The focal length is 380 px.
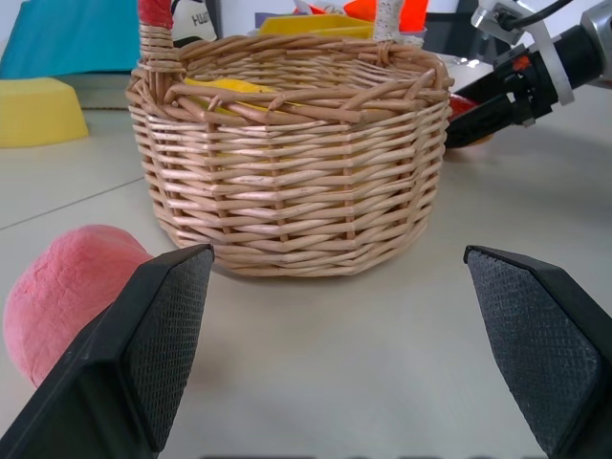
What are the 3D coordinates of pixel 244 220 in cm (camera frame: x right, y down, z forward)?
(-3.2, -0.5, 19.4)

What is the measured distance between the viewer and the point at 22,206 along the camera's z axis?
0.918 ft

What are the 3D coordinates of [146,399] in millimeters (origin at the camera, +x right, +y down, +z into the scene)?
(-28, 29, 64)

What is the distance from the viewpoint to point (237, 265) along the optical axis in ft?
0.69

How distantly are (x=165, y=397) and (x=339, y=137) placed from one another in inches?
5.16

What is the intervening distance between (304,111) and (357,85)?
0.17 m

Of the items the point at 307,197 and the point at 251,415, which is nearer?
the point at 251,415

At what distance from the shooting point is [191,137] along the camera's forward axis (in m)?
0.18

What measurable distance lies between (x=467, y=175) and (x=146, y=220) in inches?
10.58

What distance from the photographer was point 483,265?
0.09m

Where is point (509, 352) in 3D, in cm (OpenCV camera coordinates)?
(4.5, 2.8, 8.4)

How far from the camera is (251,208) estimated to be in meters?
0.19

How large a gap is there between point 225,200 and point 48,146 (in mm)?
287

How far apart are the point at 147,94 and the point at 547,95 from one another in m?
0.30

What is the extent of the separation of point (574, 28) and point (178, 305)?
1.175ft

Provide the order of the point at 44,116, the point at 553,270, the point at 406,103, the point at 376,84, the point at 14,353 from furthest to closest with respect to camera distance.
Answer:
the point at 44,116 → the point at 376,84 → the point at 406,103 → the point at 14,353 → the point at 553,270

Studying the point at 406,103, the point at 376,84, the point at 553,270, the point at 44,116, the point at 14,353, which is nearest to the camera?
the point at 553,270

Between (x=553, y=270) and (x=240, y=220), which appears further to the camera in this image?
(x=240, y=220)

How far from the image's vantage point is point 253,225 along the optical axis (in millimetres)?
196

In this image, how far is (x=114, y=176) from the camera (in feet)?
1.06

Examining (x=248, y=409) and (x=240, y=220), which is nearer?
(x=248, y=409)

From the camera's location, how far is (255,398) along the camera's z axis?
159 mm

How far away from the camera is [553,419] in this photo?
2.67 inches
